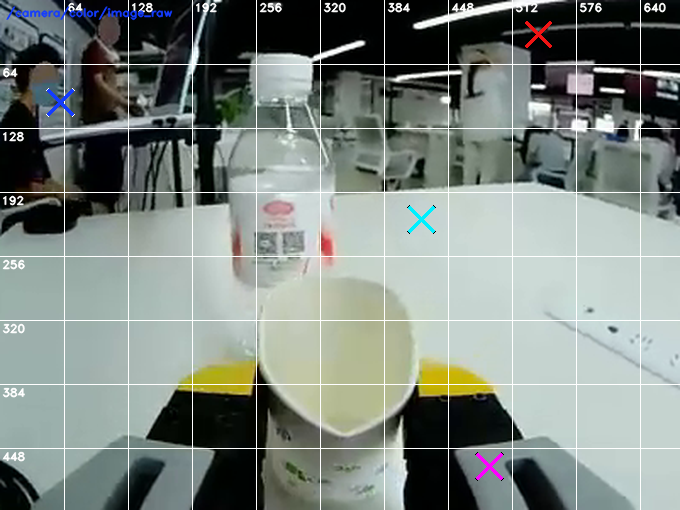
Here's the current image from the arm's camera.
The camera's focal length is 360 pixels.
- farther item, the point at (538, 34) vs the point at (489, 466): the point at (538, 34)
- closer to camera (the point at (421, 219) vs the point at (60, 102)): the point at (421, 219)
